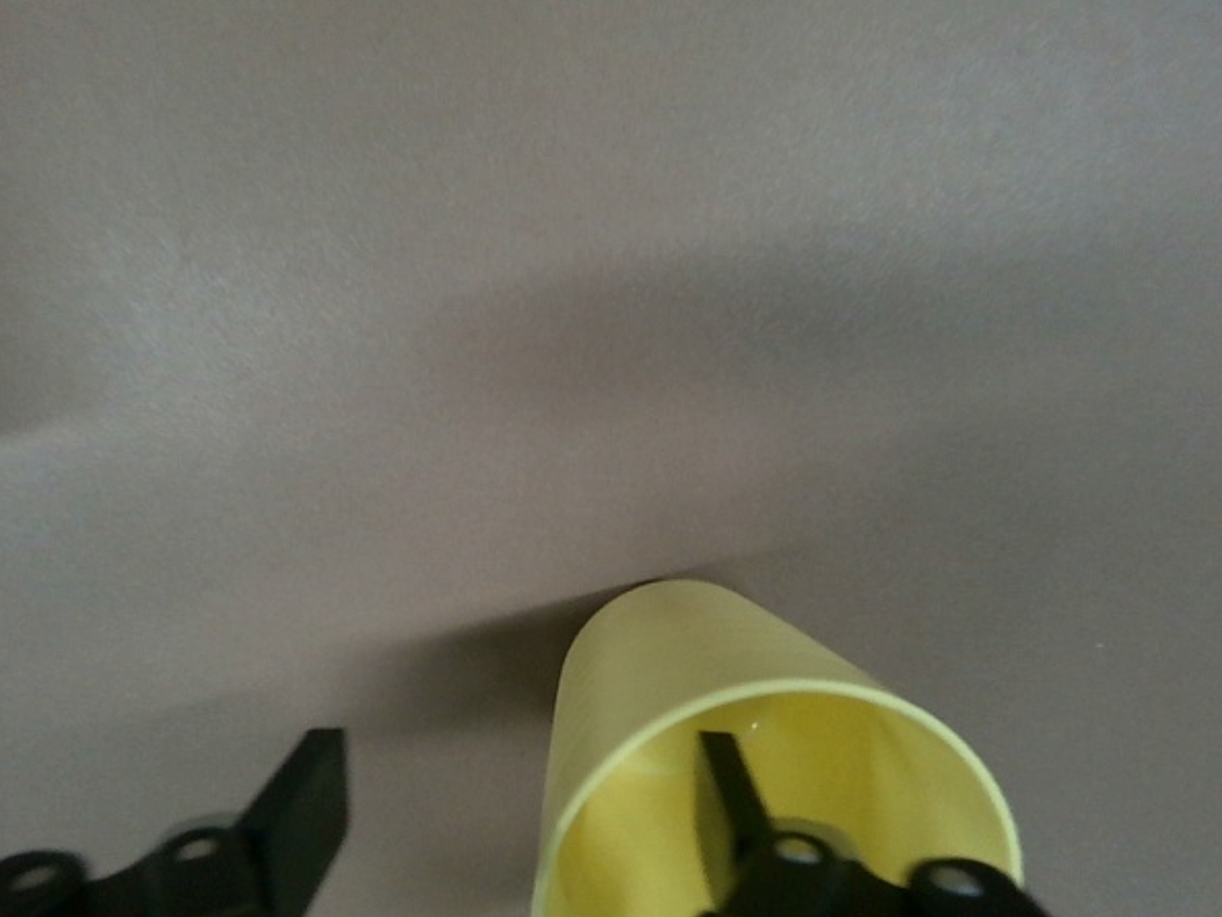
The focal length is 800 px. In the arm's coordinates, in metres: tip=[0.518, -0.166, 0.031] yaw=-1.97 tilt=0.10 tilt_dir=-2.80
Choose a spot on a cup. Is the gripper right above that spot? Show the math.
Cup: pixel (679, 660)
Spot straight below the gripper: (517, 721)
Gap right in the image ~ 0.027 m
Gap up in the image ~ 0.039 m
Image right, in the arm's axes = (cos(yaw), sin(yaw)) = (cos(-1.97), sin(-1.97)) = (-0.389, -0.921)
Image up, in the arm's axes = (-sin(yaw), cos(yaw)) = (0.921, -0.389)
Move = gap right * image right + gap up * image up = 0.027 * (-0.389, -0.921) + 0.039 * (0.921, -0.389) = (0.025, -0.040) m
Goal = tip + move = (0.518, -0.166) + (0.025, -0.040) = (0.543, -0.206) m
Distance to move = sqrt(0.025**2 + (-0.040)**2) = 0.047 m
Lined up (within 0.02 m)? 0.047 >= 0.02, so no
